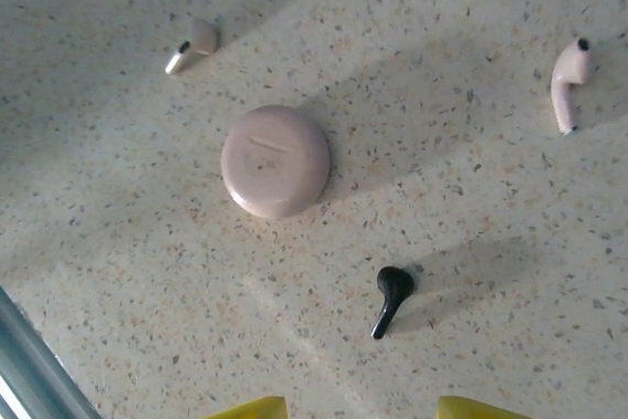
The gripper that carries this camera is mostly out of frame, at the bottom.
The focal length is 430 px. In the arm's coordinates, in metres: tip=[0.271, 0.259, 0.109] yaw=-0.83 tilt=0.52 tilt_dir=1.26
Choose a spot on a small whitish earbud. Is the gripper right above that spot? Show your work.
Small whitish earbud: at (192, 42)
Where the gripper would land: (422, 331)
Offset right in the picture ≈ -0.103 m
Offset up in the picture ≈ 0.133 m
Picture right, in the arm's axes = (cos(yaw), sin(yaw)) = (cos(-0.83), sin(-0.83)) = (0.675, -0.738)
Picture up, in the arm's axes = (-sin(yaw), cos(yaw)) = (0.738, 0.675)
Move = offset right · picture right + offset up · picture up = -0.103 · (0.675, -0.738) + 0.133 · (0.738, 0.675) = (0.029, 0.166) m
New position = tip + move = (0.271, 0.259) + (0.029, 0.166) = (0.300, 0.425) m
Length of the move = √(0.029² + 0.166²) = 0.169 m
Lined up (within 0.02 m)? 0.169 ≥ 0.02, so no
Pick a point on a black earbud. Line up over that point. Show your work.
Black earbud: at (389, 296)
Where the gripper would land: (422, 331)
Offset right in the picture ≈ -0.012 m
Offset up in the picture ≈ 0.016 m
Picture right, in the arm's axes = (cos(yaw), sin(yaw)) = (cos(-0.83), sin(-0.83)) = (0.675, -0.738)
Picture up, in the arm's axes = (-sin(yaw), cos(yaw)) = (0.738, 0.675)
Move = offset right · picture right + offset up · picture up = -0.012 · (0.675, -0.738) + 0.016 · (0.738, 0.675) = (0.004, 0.020) m
New position = tip + move = (0.271, 0.259) + (0.004, 0.020) = (0.275, 0.279) m
Length of the move = √(0.004² + 0.020²) = 0.02040 m
Lined up before moving (within 0.02 m)? 0.02040 ≥ 0.02, so no
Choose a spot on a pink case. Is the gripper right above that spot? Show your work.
Pink case: at (274, 161)
Where the gripper would land: (422, 331)
Offset right in the picture ≈ -0.059 m
Offset up in the picture ≈ 0.074 m
Picture right, in the arm's axes = (cos(yaw), sin(yaw)) = (cos(-0.83), sin(-0.83)) = (0.675, -0.738)
Picture up, in the arm's axes = (-sin(yaw), cos(yaw)) = (0.738, 0.675)
Move = offset right · picture right + offset up · picture up = -0.059 · (0.675, -0.738) + 0.074 · (0.738, 0.675) = (0.015, 0.093) m
New position = tip + move = (0.271, 0.259) + (0.015, 0.093) = (0.286, 0.352) m
Length of the move = √(0.015² + 0.093²) = 0.094 m
Lined up (within 0.02 m)? 0.094 ≥ 0.02, so no
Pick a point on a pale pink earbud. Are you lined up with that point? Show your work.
Pale pink earbud: at (568, 82)
Where the gripper would land: (422, 331)
Offset right in the picture ≈ 0.057 m
Offset up in the picture ≈ 0.098 m
Picture right, in the arm's axes = (cos(yaw), sin(yaw)) = (cos(-0.83), sin(-0.83)) = (0.675, -0.738)
Picture up, in the arm's axes = (-sin(yaw), cos(yaw)) = (0.738, 0.675)
Move = offset right · picture right + offset up · picture up = 0.057 · (0.675, -0.738) + 0.098 · (0.738, 0.675) = (0.111, 0.024) m
New position = tip + move = (0.271, 0.259) + (0.111, 0.024) = (0.382, 0.283) m
Length of the move = √(0.111² + 0.024²) = 0.114 m
Lined up (within 0.02 m)? 0.114 ≥ 0.02, so no
